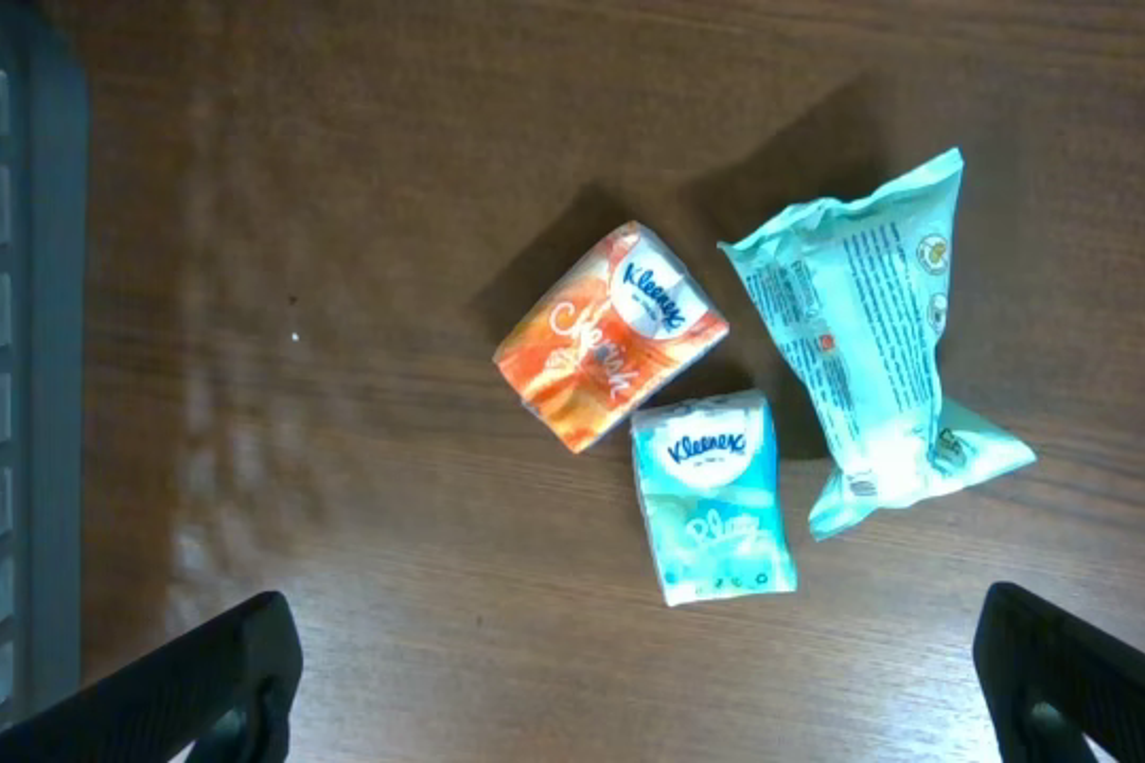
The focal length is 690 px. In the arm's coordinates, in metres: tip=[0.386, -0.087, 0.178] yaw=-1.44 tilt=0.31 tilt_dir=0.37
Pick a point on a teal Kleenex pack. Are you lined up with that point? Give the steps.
Teal Kleenex pack: at (705, 441)
Spot straight below the gripper: (673, 406)
Gap right in the image ≈ 0.013 m
Gap up in the image ≈ -0.012 m
Image right, in the arm's axes = (cos(yaw), sin(yaw)) = (cos(-1.44), sin(-1.44)) = (0.130, -0.991)
Image up, in the arm's axes = (-sin(yaw), cos(yaw)) = (0.991, 0.130)
Move = gap right × image right + gap up × image up = 0.013 × (0.130, -0.991) + (-0.012) × (0.991, 0.130) = (-0.010, -0.014) m
Goal = tip + move = (0.386, -0.087) + (-0.010, -0.014) = (0.376, -0.101) m
Distance to move = √((-0.010)² + (-0.014)²) = 0.017 m
Lined up (within 0.02 m)? 0.017 < 0.02, so yes
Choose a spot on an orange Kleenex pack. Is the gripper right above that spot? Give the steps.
Orange Kleenex pack: at (624, 321)
Spot straight below the gripper: (673, 406)
Gap right in the image ≈ -0.018 m
Gap up in the image ≈ 0.031 m
Image right, in the arm's axes = (cos(yaw), sin(yaw)) = (cos(-1.44), sin(-1.44)) = (0.130, -0.991)
Image up, in the arm's axes = (-sin(yaw), cos(yaw)) = (0.991, 0.130)
Move = gap right × image right + gap up × image up = -0.018 × (0.130, -0.991) + 0.031 × (0.991, 0.130) = (0.028, 0.022) m
Goal = tip + move = (0.386, -0.087) + (0.028, 0.022) = (0.414, -0.065) m
Distance to move = √(0.028² + 0.022²) = 0.036 m
Lined up (within 0.02 m)? 0.036 ≥ 0.02, so no
